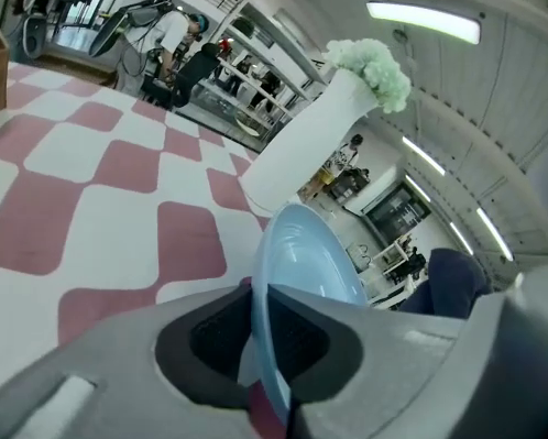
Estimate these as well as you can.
the point at <327, 122> z-depth: 20.8cm
measured depth of the point at <145, 278>: 9.8cm
nearest pick (the point at <405, 242>, the point at <271, 116>): the point at <271, 116>
distance camera to the point at <122, 144>: 14.1cm
Euclidean distance the point at <122, 144> to the point at <327, 122>: 27.3cm
greater camera distance (the point at <311, 83>, the point at <264, 295>): the point at <311, 83>
